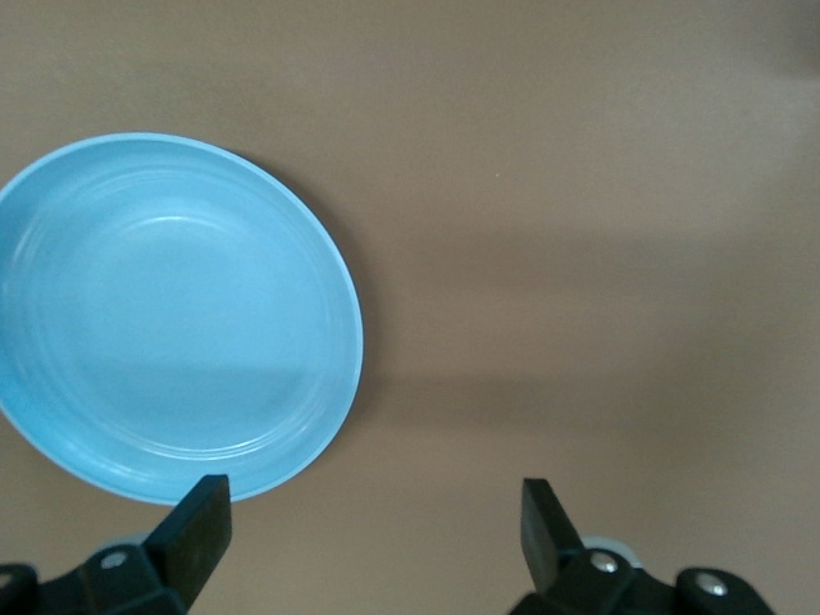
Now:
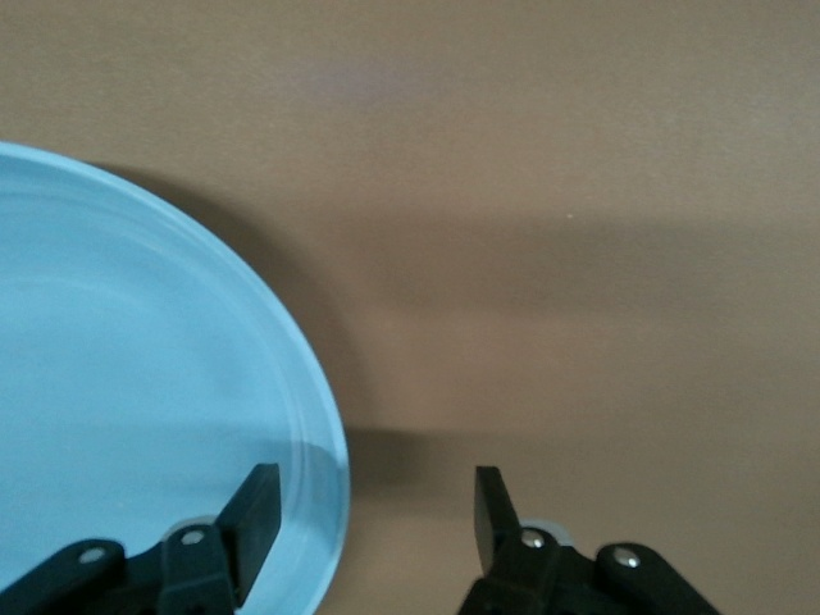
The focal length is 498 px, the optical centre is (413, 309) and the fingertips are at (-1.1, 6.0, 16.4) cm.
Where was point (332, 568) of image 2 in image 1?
[327, 443]
